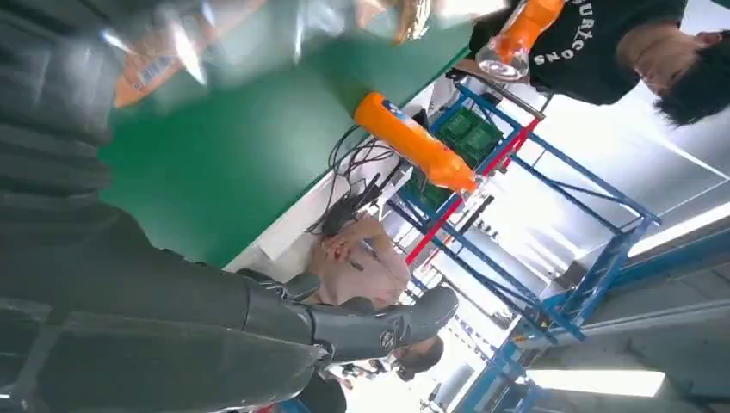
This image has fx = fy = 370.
What's the spatial distance between the surface at (375,290) and the surface at (172,49)?
About 107.5 cm, straight-line.
I want to know how far the surface at (313,23) is from the surface at (266,276).
I'd say 65.4 cm.
Estimate how far from the lens the surface at (259,50) is.
Roughly 48.2 cm from the viewpoint.
Is it the case that the surface at (279,33) lies farther from the camera than the surface at (375,290)?
No
the camera and the surface at (343,291) less than 200 cm apart?
Yes
What's the depth to the surface at (266,276)?
About 96.9 cm from the camera.
Distance of the surface at (313,23) from the lens?
Somewhere near 51.8 cm.
How far into the scene is the surface at (172,49), counting from the camera?
About 30.6 cm.
